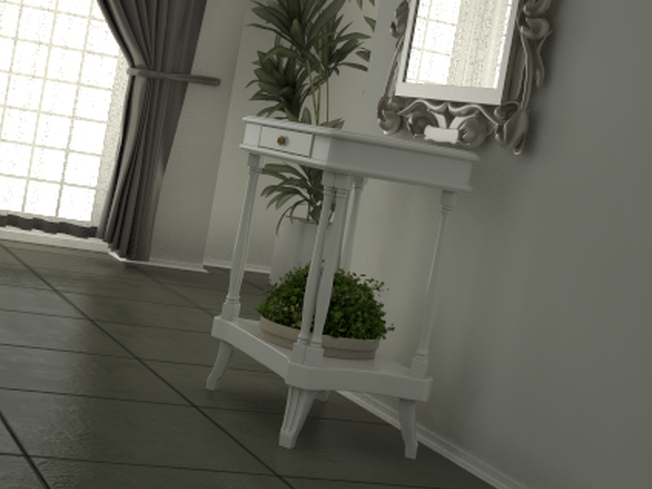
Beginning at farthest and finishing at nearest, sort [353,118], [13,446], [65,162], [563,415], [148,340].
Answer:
[353,118]
[65,162]
[148,340]
[563,415]
[13,446]

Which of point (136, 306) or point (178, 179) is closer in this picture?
point (136, 306)

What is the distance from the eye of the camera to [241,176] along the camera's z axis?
7215 mm

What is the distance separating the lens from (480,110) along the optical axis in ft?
12.1

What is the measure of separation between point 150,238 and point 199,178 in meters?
0.45

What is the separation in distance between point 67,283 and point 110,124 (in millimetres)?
1152

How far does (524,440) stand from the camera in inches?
134

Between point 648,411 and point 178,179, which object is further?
point 178,179

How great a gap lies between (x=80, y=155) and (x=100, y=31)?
607mm

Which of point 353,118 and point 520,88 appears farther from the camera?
point 353,118

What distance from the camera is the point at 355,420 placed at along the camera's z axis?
393 centimetres

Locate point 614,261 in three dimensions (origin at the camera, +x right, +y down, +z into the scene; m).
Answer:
(0.65, 0.04, 3.16)

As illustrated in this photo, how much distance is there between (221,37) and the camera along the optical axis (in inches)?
266

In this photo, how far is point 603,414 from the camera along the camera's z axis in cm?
313

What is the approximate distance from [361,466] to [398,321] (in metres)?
0.75

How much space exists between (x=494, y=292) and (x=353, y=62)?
3947mm

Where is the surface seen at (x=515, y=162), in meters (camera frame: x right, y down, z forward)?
(0.49, -0.21, 3.59)

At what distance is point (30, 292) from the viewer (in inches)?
203

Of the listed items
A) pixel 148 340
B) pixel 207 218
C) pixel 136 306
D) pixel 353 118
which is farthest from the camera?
pixel 353 118

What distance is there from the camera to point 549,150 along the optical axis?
11.3 ft

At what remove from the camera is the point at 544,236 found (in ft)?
11.2

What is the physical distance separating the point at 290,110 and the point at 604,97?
11.8ft

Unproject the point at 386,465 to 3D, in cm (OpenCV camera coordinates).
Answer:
(15, 55, 346)
